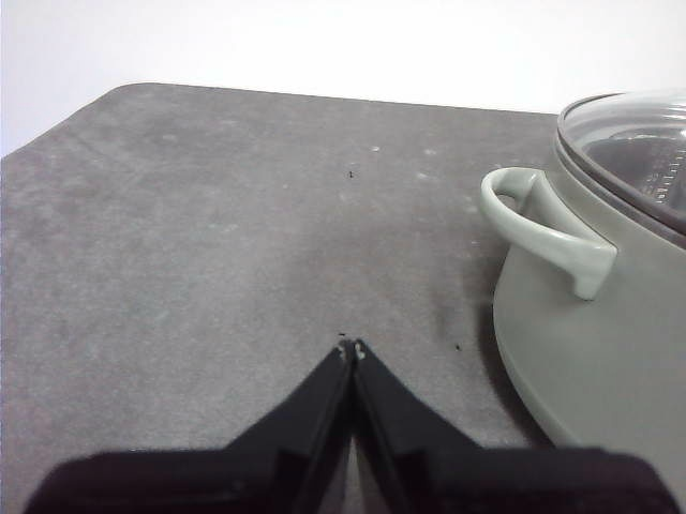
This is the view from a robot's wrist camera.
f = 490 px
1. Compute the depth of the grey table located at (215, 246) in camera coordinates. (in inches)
14.9 in
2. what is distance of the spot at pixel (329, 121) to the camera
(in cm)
63.6 cm
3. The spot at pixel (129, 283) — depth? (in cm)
33.4 cm
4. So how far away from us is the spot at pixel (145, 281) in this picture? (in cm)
33.7 cm
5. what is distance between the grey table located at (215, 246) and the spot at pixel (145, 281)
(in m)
0.060 m
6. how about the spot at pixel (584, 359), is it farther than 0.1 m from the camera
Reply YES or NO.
YES
